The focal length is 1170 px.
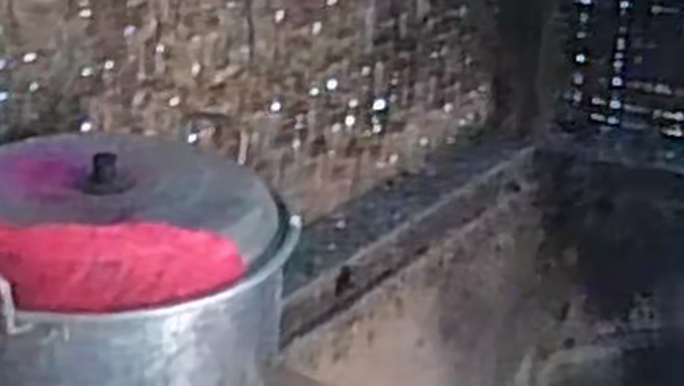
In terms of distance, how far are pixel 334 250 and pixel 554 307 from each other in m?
0.607

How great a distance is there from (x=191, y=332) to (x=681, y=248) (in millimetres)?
1201

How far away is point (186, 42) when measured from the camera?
1342 mm

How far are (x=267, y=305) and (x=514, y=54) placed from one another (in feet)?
3.866

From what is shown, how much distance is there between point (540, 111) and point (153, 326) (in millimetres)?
1284

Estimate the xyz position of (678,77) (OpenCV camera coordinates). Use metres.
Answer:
(0.558, -0.192, 1.944)

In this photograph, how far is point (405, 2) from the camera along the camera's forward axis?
1708mm

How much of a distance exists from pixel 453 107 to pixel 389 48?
11.46 inches

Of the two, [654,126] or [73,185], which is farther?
[654,126]

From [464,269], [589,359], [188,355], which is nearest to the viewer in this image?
[188,355]

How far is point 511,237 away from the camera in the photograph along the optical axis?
6.299 ft

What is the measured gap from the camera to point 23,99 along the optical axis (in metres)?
1.167

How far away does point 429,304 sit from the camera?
174.3cm

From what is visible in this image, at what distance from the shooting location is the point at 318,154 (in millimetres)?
1632

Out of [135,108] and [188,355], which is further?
[135,108]

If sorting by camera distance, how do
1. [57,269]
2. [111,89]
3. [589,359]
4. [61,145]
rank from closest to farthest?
[57,269], [61,145], [111,89], [589,359]

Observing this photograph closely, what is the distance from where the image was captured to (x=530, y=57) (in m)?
2.040

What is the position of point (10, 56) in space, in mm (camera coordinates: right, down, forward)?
(-324, -133, 1144)

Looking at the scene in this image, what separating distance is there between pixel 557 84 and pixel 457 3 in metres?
0.287

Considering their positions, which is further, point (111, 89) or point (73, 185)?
point (111, 89)

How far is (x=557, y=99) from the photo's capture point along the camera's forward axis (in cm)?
203.7

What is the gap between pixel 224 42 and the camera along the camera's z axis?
1400 mm

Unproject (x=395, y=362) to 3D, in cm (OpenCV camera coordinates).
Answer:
(7.9, 24.7, 169.2)
